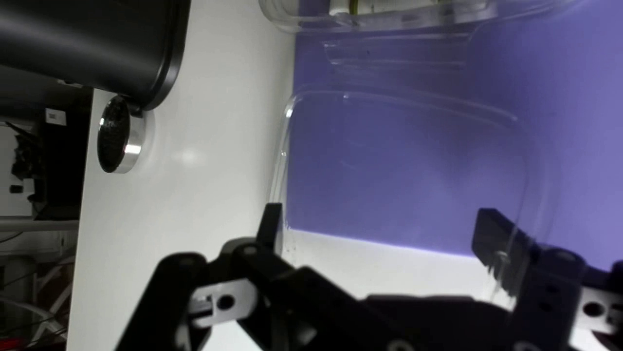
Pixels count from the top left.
Question: distance camera the point at (203, 209)
Answer: approximately 14.0 in

Question: distance camera the point at (452, 232)
Answer: approximately 7.7 in

Question: distance camera the point at (181, 236)
Answer: approximately 14.9 in

